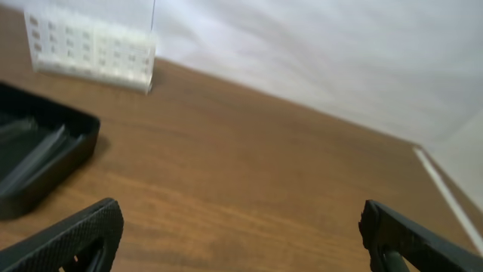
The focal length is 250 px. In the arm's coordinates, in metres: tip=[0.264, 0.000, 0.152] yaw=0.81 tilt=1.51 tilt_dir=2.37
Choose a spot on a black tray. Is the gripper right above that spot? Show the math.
Black tray: pixel (23, 105)
Where the gripper would land: below the image
Offset right in the image ≈ -0.245 m
Offset up in the image ≈ 0.204 m
Image right, in the arm's axes = (cos(yaw), sin(yaw)) = (cos(0.81), sin(0.81)) = (0.689, 0.724)
Image up, in the arm's axes = (-sin(yaw), cos(yaw)) = (-0.724, 0.689)
Move = offset right * image right + offset up * image up = -0.245 * (0.689, 0.724) + 0.204 * (-0.724, 0.689) = (-0.317, -0.037) m
Goal = tip + move = (0.264, 0.000) + (-0.317, -0.037) = (-0.053, -0.037) m
Distance to move = sqrt((-0.317)^2 + (-0.037)^2) = 0.319 m
Lined up (within 0.02 m)? 0.319 >= 0.02, so no
